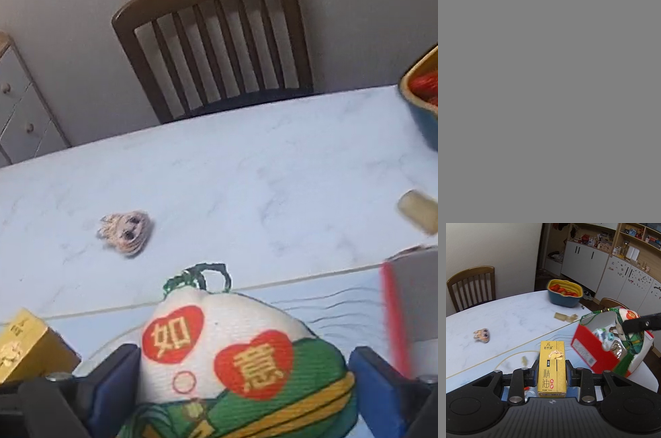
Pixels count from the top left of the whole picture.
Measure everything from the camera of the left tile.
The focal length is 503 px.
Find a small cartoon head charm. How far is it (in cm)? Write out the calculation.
Location: (126, 231)
Opposite edges: (113, 248), (137, 210)
Apparent size = sqrt((137 - 113)**2 + (248 - 210)**2) = 45 px
Actual size ~ 5.0 cm
Distance = focal length * actual size / apparent size = 503 * 5.0 / 45 = 55.9 cm
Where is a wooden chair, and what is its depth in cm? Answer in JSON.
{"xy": [215, 35], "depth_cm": 122.9}
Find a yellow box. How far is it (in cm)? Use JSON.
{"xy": [16, 351], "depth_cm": 22.0}
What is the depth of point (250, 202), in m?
0.554
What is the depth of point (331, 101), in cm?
64.2
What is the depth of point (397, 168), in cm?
53.1
